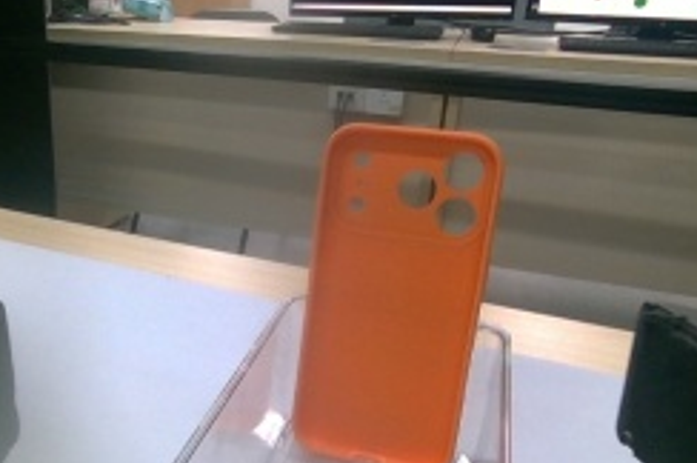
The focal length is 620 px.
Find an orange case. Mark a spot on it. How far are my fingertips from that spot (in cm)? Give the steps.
Where the fingertips would meet: at (308, 315), depth ≈ 11.2 cm
Orange case: at (398, 304), depth ≈ 27.7 cm
Ahead = object depth - fingertip depth = 27.7 - 11.2 = 16.5 cm
Right of the fingertips ≈ 5.3 cm
Down from the fingertips ≈ 0.5 cm
Straight-line distance = sqrt(ahead^2 + right^2 + down^2) = sqrt(16.5^2 + 5.3^2 + 0.5^2) = 17.3 cm
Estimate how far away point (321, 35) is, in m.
1.59
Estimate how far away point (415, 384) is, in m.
0.28
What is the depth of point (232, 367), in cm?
36.8
